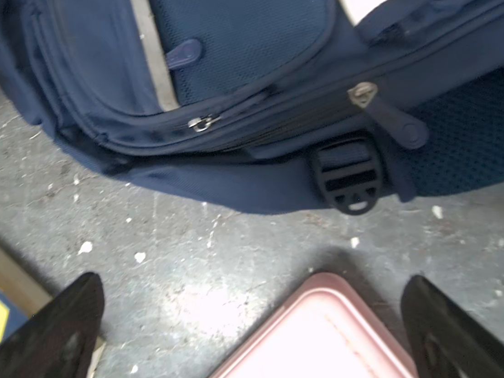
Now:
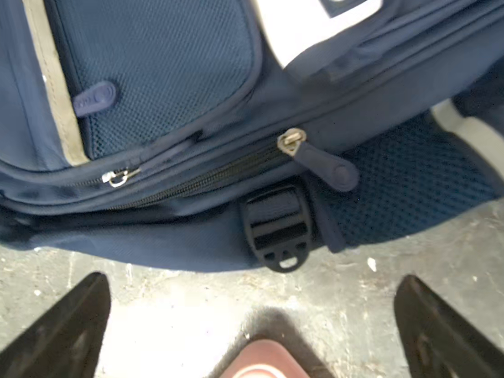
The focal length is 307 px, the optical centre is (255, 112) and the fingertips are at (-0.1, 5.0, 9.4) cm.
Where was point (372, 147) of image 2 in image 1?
[446, 101]
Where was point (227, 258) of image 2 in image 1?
[297, 197]
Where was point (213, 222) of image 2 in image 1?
[286, 165]
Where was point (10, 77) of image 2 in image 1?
[113, 37]
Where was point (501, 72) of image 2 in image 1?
out of view
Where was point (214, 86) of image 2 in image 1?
[289, 42]
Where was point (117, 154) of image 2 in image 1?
[203, 102]
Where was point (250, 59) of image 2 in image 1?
[323, 16]
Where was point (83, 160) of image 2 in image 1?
[174, 107]
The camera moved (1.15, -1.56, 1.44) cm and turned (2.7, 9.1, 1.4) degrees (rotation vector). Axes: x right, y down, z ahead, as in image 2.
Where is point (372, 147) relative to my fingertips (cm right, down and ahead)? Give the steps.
Match in image 1: (446, 101)
Lens distortion: small, but non-square pixels can throw off triangulation
Estimated depth ≈ 15.5 cm
Right of the camera ≈ 5.9 cm
Down from the camera ≈ 1.6 cm
From the fingertips = (right, down, depth) - fingertips = (5.9, 1.6, 15.5) - (-0.1, 5.0, 9.4) = (6.0, -3.4, 6.1) cm
Would the fingertips close on that exact spot? no
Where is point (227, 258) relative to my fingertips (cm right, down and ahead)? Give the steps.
Match in image 1: (297, 197)
Lens distortion: small, but non-square pixels can throw off triangulation
Estimated depth ≈ 14.9 cm
Right of the camera ≈ -1.3 cm
Down from the camera ≈ 6.6 cm
From the fingertips = (right, down, depth) - fingertips = (-1.3, 6.6, 14.9) - (-0.1, 5.0, 9.4) = (-1.2, 1.6, 5.5) cm
Would the fingertips close on that exact spot? no
